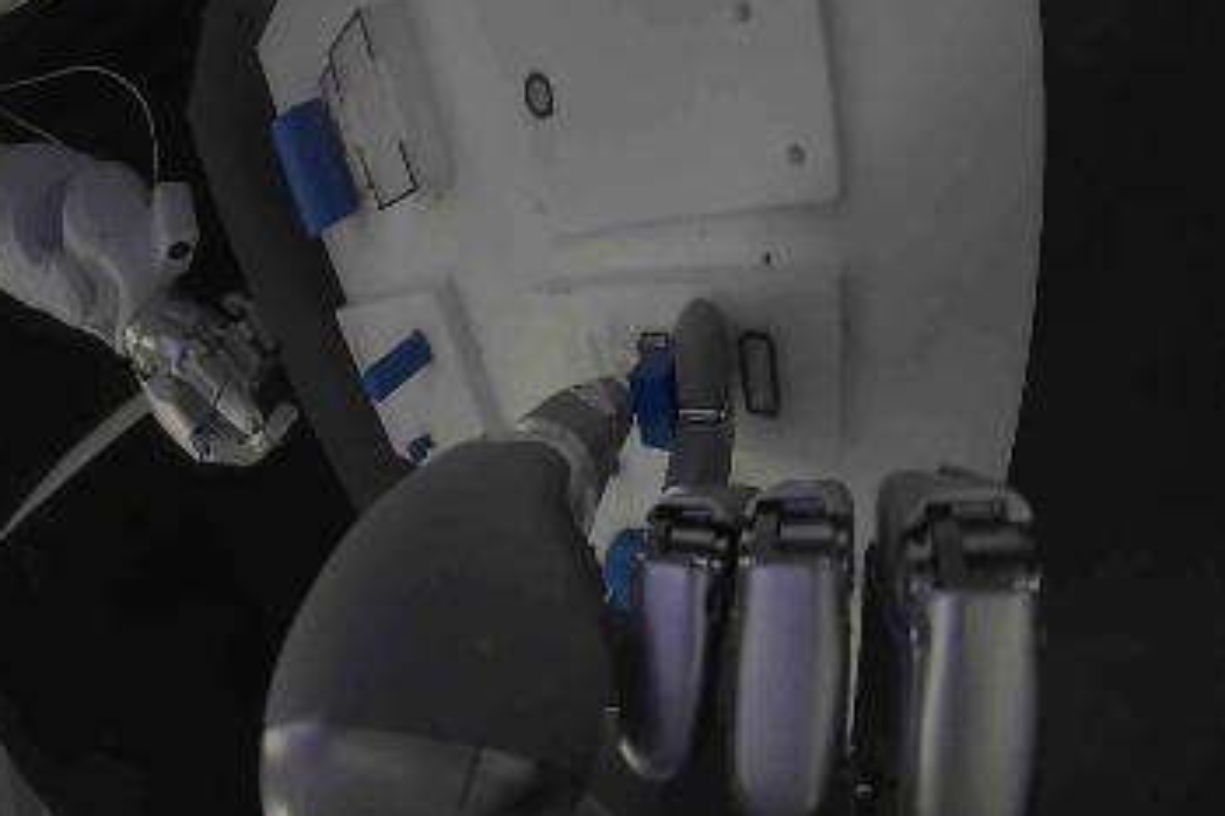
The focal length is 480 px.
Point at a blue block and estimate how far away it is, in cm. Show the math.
Pixel: (316, 166)
Endpoints: (294, 110), (335, 221)
Size in pixels = sqrt((335 - 294)**2 + (221 - 110)**2) = 118 px
Actual size ~ 5.7 cm
Depth = focal length * actual size / size in pixels = 480 * 5.7 / 118 = 23.2 cm
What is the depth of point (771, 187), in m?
0.112
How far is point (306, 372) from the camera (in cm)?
49.9
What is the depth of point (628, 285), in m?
0.157
